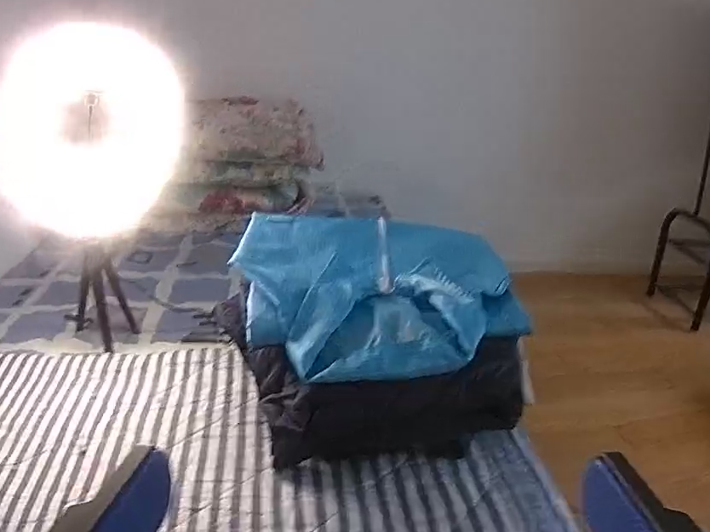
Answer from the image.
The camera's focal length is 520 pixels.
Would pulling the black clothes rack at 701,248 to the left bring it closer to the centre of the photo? yes
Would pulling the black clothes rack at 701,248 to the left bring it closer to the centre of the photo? yes
